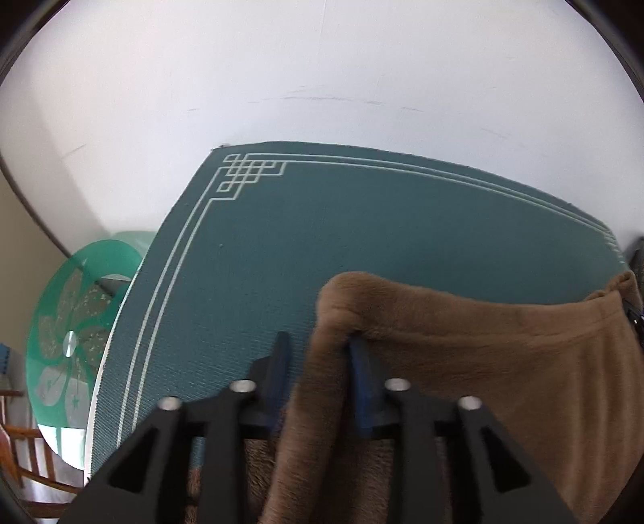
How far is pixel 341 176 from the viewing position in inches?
9.26

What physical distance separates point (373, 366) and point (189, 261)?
0.516 feet

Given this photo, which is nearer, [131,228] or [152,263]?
[152,263]

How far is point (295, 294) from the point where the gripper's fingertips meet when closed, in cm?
4.1

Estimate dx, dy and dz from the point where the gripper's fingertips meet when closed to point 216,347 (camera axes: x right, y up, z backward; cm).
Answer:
(-6.5, -1.3, -1.1)

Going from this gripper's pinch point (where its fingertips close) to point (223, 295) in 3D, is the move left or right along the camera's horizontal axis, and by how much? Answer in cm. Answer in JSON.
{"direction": "left", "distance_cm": 6.6}

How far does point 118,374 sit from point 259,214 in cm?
17.5

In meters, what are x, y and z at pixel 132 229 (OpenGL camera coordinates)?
(-0.395, 0.088, -0.410)

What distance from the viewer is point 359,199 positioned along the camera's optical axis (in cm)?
21.6

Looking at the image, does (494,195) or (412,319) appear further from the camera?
(494,195)

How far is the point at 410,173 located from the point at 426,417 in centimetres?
24.6

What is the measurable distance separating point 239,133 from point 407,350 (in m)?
0.294

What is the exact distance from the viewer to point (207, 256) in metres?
0.180

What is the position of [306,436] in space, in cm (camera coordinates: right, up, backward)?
(-0.5, -7.3, -9.2)

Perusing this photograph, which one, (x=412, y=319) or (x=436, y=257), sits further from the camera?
(x=436, y=257)

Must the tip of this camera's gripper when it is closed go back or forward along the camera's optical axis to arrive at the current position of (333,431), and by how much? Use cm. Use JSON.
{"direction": "back", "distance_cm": 3.4}

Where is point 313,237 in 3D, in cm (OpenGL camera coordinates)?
(-0.4, 2.6, -19.1)

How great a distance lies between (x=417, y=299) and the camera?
0.401 ft

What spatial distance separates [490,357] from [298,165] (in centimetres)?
24.5

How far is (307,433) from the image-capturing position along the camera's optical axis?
9.3 centimetres

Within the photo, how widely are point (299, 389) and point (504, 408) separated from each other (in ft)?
0.451

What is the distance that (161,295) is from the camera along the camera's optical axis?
15.9 centimetres

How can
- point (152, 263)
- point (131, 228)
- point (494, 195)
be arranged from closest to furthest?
point (152, 263), point (494, 195), point (131, 228)

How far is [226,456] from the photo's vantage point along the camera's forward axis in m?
0.048

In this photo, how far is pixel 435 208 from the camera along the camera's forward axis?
8.42 inches

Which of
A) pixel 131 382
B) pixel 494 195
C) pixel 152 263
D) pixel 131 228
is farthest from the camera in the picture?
pixel 131 228

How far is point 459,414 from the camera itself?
6.2 cm
